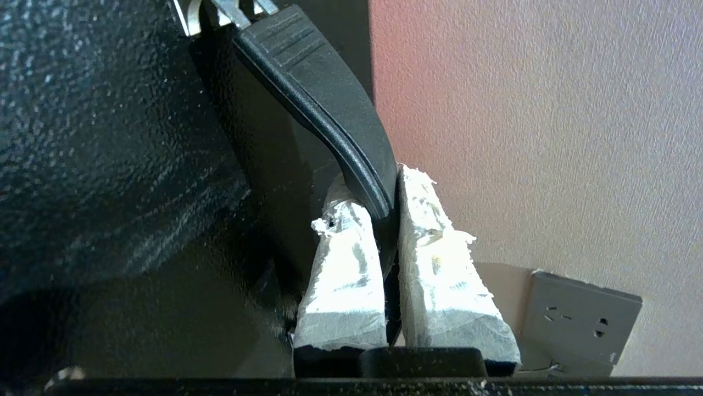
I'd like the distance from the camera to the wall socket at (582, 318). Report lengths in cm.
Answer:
Roughly 37.2 centimeters.
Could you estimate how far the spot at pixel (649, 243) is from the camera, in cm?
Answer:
It's 31.9 centimeters away.
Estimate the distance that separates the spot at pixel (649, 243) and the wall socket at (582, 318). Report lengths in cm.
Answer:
Roughly 10.5 centimeters in a straight line.
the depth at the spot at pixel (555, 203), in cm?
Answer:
Around 33.8 centimeters.
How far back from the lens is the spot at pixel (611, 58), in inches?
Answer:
Around 10.8 inches.
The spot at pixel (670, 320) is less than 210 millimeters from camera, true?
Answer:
no
